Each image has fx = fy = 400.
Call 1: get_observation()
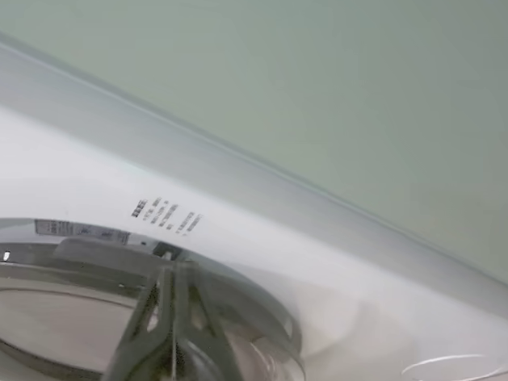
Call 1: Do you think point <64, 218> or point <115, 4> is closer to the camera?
Point <115, 4>
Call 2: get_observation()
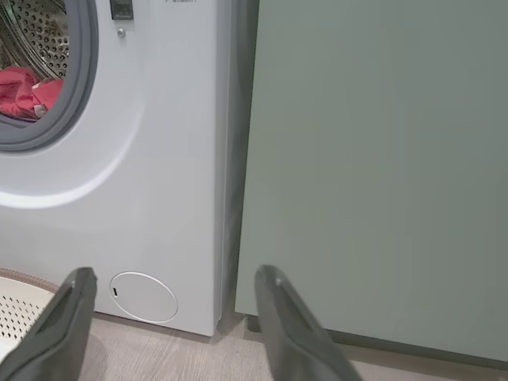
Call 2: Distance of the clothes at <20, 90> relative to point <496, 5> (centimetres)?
58.2 centimeters
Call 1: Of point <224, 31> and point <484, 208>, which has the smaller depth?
Point <224, 31>
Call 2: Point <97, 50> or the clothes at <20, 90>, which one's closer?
Point <97, 50>
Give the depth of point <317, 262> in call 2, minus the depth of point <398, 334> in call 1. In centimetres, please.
8.8 centimeters
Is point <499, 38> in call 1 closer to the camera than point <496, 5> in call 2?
Yes
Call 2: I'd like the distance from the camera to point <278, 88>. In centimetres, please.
43.8 centimeters
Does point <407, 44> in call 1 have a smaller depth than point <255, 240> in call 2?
Yes
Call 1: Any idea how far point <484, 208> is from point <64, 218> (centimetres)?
33.4 centimeters
